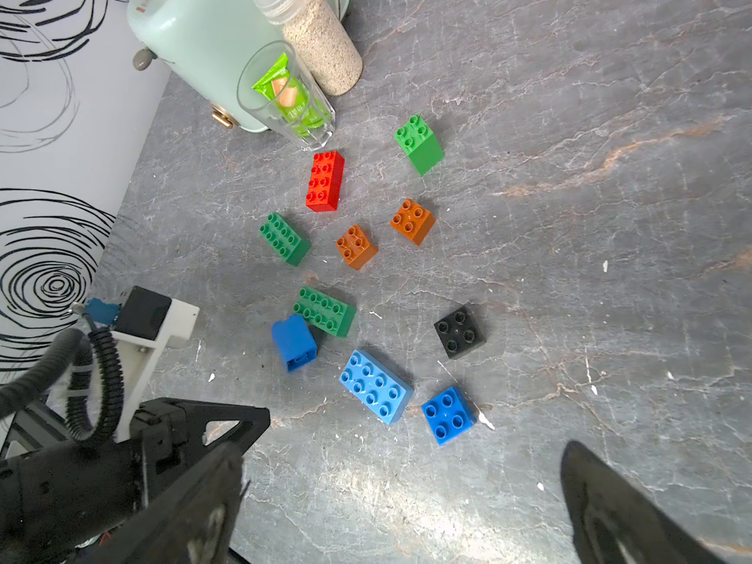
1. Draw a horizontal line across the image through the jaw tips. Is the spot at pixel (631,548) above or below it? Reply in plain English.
In the image, the spot at pixel (631,548) is below the jaw tips.
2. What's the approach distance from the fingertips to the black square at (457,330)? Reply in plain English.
Ignoring sideways offset, the black square at (457,330) is ahead of the fingertips along the gripper's axis by 16.3 centimetres.
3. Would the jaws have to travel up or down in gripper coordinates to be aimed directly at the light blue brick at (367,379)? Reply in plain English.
In the gripper frame, pointing straight at the light blue brick at (367,379) requires the gripper to move down.
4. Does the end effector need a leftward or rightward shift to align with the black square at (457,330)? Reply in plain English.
Aligning the TCP with the black square at (457,330) requires a shift to the right.
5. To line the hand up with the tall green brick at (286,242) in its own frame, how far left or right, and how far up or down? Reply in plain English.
To center the tall green brick at (286,242) on the tool axis, the gripper moves 13.7 centimetres left and 5.3 centimetres down.
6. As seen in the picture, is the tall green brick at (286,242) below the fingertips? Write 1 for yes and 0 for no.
0.
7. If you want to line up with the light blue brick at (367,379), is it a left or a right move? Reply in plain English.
From the hand's current position, the light blue brick at (367,379) is to the left.
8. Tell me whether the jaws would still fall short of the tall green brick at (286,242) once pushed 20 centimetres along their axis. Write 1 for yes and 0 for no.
1
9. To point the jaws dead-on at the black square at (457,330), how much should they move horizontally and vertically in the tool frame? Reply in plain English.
To line the gripper up with the black square at (457,330) in its own frame, it should move 4.5 centimetres right and 7.6 centimetres down.
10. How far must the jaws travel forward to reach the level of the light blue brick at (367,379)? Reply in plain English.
The approach depth from the fingertips to the light blue brick at (367,379) is about 16.3 centimetres.
